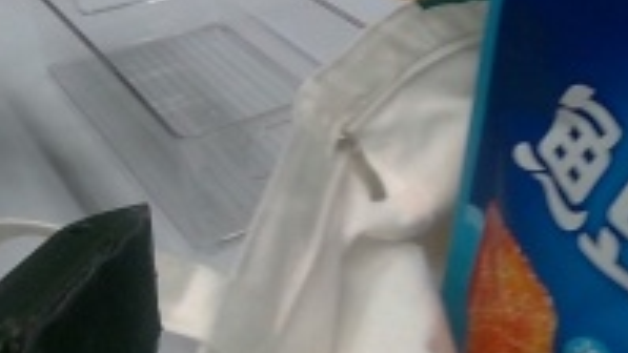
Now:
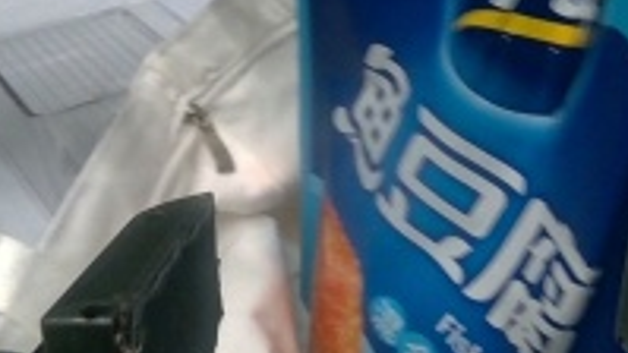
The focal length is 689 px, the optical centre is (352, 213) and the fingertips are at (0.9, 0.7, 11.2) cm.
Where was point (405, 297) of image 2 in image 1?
[612, 340]
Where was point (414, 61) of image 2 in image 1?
out of view
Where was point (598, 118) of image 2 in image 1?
out of view
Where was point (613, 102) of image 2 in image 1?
out of view
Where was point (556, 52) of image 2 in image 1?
out of view
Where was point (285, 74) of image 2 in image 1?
[432, 100]
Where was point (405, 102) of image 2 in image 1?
[614, 145]
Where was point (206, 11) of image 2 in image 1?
[362, 38]
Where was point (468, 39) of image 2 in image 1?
out of view
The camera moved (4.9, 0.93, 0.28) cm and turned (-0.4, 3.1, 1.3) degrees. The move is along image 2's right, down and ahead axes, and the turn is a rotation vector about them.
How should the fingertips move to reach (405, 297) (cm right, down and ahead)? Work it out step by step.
Same point in image 1: (612, 340)
Lens distortion: small
With the camera's turn undone = (612, 340) rotated by (0.4, -3.1, -1.3) degrees = (573, 327)
Disparity in x = 573 - 405 = 168 px
Pixels from centre = 573 - 352 = 221 px
Depth = (focal length * move right - pixels from centre * move ahead) / disparity = (689 * 4.9 - 221 * 0.28) / 168 = (3376.1 - 61.88) / 168 = 3314.22 / 168 = 19.7 cm
Right of the camera = (x - centre x) * depth / focal length = (405 - 352) * 19.7 / 689 = 1.5 cm
Down from the camera = (y - centre y) * depth / focal length = (297 - 213) * 19.7 / 689 = 2.4 cm
Offset = (right, down, depth) - fingertips = (1.5, 2.4, 19.7) - (0.9, 0.7, 11.2) = (0.6, 1.7, 8.5) cm
Would the fingertips close on that exact spot? no
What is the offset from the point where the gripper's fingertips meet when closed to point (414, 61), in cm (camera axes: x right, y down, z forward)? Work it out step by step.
Same point in image 1: out of view, so can't triangulate
Depth ≈ 19.1 cm
Right of the camera = (x - centre x) * depth / focal length = (414 - 352) * 19.1 / 689 = 1.7 cm
Down from the camera = (y - centre y) * depth / focal length = (61 - 213) * 19.1 / 689 = -4.2 cm
Offset = (right, down, depth) - fingertips = (1.7, -4.2, 19.1) - (0.9, 0.7, 11.2) = (0.8, -4.9, 7.9) cm
Would the fingertips close on that exact spot? no
